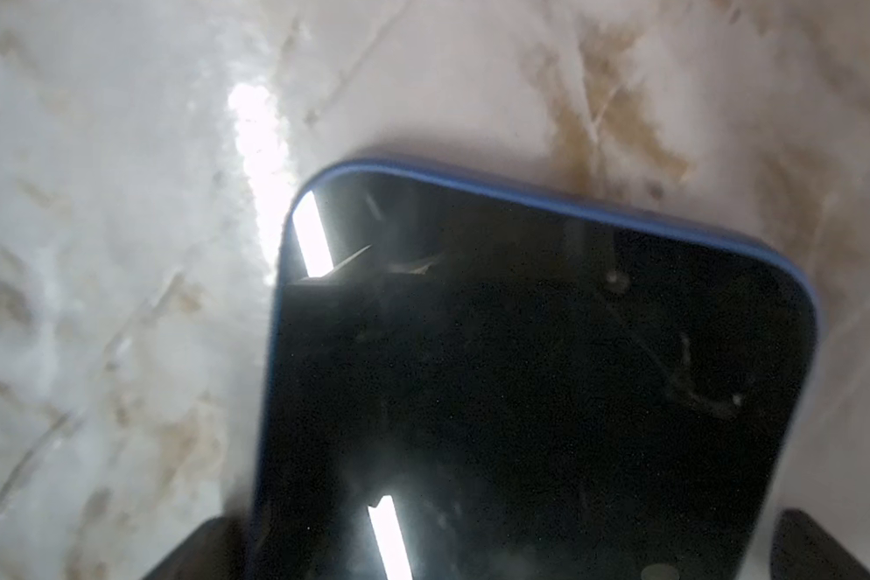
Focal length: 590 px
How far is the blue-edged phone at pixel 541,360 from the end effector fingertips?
3.6 centimeters

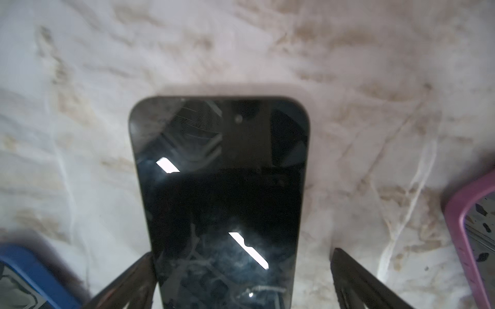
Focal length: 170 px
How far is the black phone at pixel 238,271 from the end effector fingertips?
0.7 centimeters

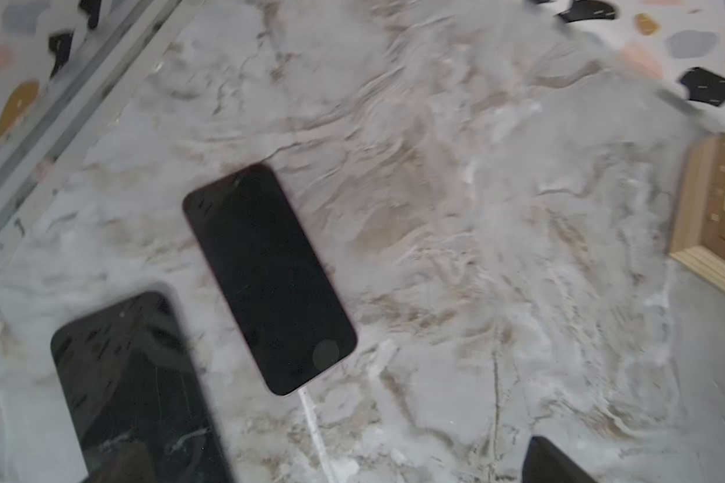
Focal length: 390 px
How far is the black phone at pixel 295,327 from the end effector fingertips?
17.7 centimeters

